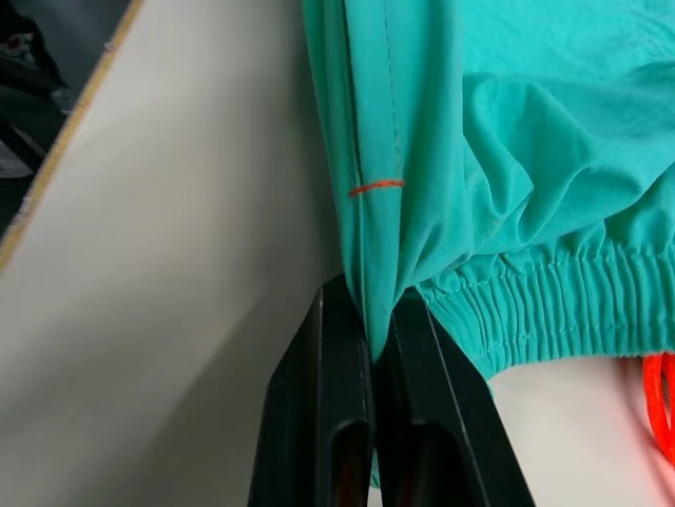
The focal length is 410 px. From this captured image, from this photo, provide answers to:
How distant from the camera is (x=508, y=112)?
0.118 m

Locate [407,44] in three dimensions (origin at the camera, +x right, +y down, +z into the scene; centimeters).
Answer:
(1.4, -4.0, 8.1)

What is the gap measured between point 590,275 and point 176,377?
4.53 inches

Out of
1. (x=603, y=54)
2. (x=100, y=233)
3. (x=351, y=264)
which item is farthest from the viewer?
(x=603, y=54)

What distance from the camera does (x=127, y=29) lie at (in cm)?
11.8

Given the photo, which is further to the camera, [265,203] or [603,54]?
[603,54]

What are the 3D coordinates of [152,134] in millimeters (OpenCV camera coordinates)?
(-50, -31, 110)

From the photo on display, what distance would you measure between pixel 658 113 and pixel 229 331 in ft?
0.524

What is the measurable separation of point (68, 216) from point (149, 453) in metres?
0.056

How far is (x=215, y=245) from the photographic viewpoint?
0.103m

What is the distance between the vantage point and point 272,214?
111mm

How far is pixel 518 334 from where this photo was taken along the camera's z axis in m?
0.115

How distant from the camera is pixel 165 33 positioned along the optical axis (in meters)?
0.123

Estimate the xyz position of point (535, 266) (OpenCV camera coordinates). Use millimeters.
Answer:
(55, 5, 116)

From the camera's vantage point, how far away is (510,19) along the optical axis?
0.441 feet

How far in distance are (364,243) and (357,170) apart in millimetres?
12

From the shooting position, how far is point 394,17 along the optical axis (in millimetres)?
80

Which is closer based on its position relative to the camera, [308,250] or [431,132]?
[431,132]

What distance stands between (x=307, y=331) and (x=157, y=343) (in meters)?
0.041

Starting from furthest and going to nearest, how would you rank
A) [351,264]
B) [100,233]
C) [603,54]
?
1. [603,54]
2. [100,233]
3. [351,264]

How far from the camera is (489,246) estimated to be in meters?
0.107
